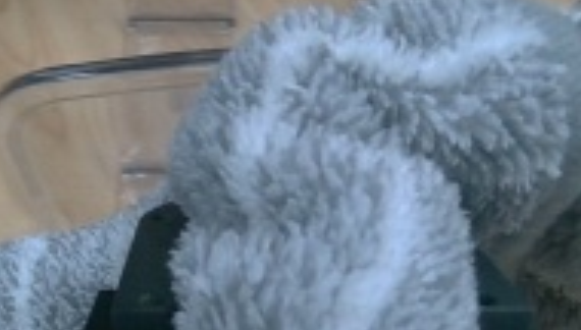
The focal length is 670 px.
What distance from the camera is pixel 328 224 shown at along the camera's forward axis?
0.258ft

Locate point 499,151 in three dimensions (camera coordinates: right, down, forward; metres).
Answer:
(0.028, -0.002, 0.092)

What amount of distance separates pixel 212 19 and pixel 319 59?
0.746 feet

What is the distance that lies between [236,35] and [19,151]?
0.357ft

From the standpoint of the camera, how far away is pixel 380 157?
0.084 meters

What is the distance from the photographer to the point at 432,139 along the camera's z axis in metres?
0.089

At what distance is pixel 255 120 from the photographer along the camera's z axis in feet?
0.286

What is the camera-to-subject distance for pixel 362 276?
7.4cm

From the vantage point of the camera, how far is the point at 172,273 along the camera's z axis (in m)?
0.083

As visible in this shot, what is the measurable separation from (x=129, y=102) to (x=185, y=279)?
212mm

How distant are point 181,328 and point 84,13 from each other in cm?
26.1

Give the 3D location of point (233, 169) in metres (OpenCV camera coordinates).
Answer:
(-0.007, 0.001, 0.085)

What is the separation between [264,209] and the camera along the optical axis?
81 millimetres

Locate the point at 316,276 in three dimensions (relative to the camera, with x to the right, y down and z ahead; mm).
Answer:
(3, 13, 75)

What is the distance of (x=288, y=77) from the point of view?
0.090 m

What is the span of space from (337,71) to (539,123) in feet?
0.092

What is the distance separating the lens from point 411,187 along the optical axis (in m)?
0.082
